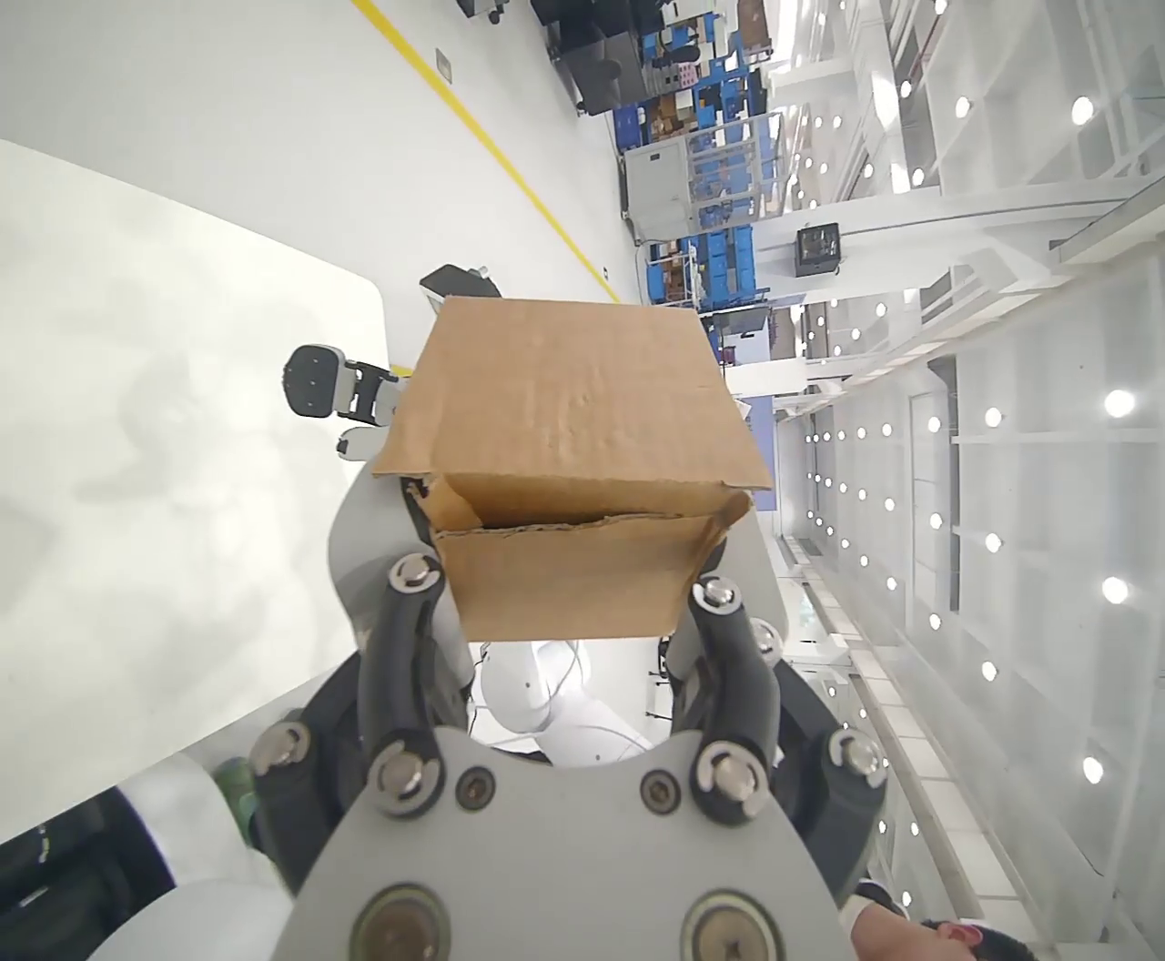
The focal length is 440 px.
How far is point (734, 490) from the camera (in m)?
0.096
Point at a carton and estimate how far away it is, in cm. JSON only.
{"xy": [564, 419], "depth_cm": 10.3}
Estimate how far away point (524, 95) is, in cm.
297.3
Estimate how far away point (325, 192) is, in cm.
141.6
